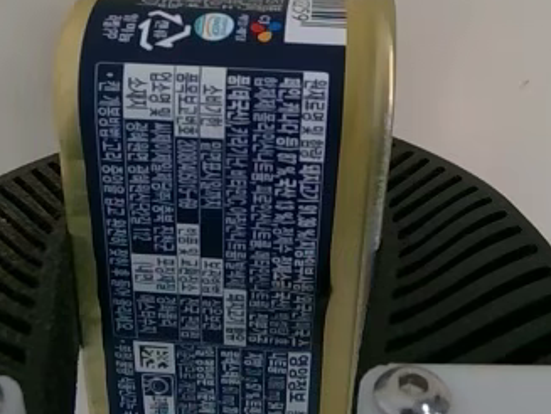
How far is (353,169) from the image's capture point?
95 mm

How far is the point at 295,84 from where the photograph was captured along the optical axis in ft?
0.297

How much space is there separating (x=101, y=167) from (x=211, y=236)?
0.019m

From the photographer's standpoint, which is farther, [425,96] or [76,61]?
[425,96]

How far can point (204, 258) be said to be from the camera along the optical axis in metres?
0.103

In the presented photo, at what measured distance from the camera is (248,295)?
106mm

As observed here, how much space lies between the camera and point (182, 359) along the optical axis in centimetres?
11.3

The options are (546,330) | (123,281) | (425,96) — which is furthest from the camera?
(425,96)

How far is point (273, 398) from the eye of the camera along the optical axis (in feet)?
0.377

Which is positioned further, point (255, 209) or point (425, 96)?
point (425, 96)

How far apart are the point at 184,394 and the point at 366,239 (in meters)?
0.043

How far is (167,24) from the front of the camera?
9.1 centimetres

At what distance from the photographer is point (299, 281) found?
104mm

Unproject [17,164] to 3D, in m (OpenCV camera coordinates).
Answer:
(-0.073, -0.012, 0.187)

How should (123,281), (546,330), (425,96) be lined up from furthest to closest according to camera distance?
(425,96) → (123,281) → (546,330)

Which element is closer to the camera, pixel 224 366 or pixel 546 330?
pixel 546 330

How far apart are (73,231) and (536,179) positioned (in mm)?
121

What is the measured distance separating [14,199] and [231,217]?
39mm

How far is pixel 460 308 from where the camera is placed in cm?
8.7

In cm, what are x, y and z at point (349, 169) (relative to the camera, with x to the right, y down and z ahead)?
(1.1, -0.6, 9.5)

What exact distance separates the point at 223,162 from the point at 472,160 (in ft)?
0.316

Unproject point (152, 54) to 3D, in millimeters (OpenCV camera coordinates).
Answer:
(-17, -21, 91)
